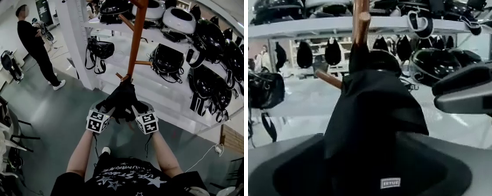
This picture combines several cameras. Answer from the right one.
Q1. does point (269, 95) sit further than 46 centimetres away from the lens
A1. yes

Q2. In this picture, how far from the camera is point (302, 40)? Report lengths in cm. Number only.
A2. 104.9

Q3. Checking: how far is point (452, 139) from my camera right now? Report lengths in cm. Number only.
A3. 98.7

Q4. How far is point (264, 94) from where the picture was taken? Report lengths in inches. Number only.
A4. 22.5

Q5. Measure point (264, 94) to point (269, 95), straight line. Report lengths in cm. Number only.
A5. 3.2

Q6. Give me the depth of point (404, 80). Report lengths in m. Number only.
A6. 0.964

